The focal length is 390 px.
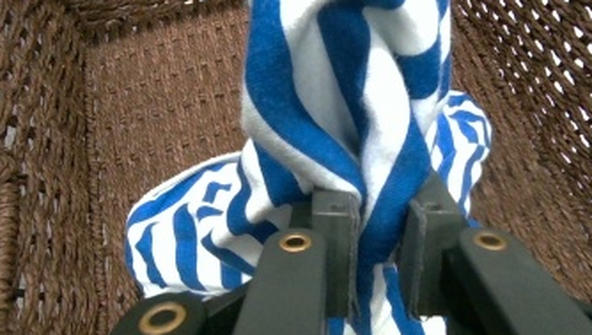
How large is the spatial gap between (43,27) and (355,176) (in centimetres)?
21.2

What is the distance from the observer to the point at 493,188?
20.1cm

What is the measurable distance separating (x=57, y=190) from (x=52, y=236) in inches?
0.95

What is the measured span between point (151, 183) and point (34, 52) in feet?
0.287

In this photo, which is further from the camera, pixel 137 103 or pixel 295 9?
pixel 137 103

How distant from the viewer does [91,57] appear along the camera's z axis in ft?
0.871

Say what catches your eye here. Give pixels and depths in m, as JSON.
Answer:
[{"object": "blue-and-white striped cloth", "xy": [351, 107], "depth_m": 0.085}]

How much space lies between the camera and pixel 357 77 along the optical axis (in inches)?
3.13

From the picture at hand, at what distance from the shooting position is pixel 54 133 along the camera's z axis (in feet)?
0.663

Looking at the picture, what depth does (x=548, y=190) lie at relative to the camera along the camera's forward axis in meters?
0.196

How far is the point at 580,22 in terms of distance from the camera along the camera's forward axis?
15.8cm

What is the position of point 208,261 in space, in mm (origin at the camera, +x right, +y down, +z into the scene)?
(-28, 30, 128)

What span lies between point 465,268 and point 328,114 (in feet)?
0.138

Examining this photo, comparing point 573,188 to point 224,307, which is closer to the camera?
point 224,307

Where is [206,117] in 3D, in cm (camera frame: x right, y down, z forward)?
(-5.3, -3.0, 23.7)

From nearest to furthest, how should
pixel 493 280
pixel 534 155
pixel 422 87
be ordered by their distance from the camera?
pixel 493 280
pixel 422 87
pixel 534 155

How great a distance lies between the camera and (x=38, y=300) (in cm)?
15.7

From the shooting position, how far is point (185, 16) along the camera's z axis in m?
0.273
